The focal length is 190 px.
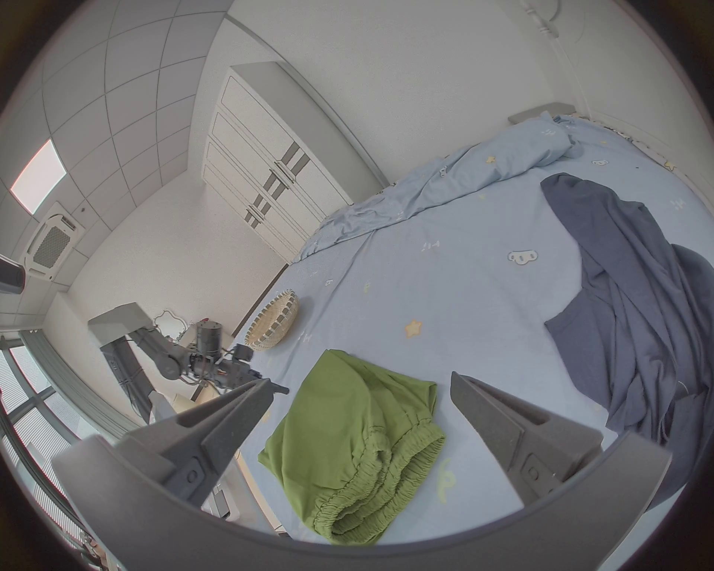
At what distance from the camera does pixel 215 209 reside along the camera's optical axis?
3.045 metres

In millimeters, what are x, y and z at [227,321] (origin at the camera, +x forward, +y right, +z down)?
(3109, -2354, 635)

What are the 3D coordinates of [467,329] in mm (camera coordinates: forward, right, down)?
(265, 169, 66)

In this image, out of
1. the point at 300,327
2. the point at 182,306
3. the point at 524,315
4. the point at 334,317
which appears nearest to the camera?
the point at 524,315

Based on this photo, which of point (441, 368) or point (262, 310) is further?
point (262, 310)

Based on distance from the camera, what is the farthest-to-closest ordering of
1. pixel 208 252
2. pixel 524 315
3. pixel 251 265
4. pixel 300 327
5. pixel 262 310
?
pixel 251 265
pixel 208 252
pixel 262 310
pixel 300 327
pixel 524 315

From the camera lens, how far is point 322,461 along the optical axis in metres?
0.214

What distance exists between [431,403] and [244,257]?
3.965m

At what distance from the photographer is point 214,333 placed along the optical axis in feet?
1.065

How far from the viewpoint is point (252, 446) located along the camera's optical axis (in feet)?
1.158

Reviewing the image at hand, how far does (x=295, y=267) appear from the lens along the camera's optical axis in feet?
4.211

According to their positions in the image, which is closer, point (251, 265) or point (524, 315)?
point (524, 315)

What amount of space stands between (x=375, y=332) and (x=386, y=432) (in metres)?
0.207

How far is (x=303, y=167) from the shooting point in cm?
131.4

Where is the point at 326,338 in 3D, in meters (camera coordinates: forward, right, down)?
(0.483, -0.076, 0.135)

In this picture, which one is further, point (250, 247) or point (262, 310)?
point (250, 247)

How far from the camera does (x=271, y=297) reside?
3.789ft

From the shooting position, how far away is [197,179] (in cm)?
279.2

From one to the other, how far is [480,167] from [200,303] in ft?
12.977

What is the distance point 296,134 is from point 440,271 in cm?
139.8

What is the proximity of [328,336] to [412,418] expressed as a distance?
319 mm

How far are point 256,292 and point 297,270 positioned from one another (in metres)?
2.822

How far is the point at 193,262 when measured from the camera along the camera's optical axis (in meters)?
2.785
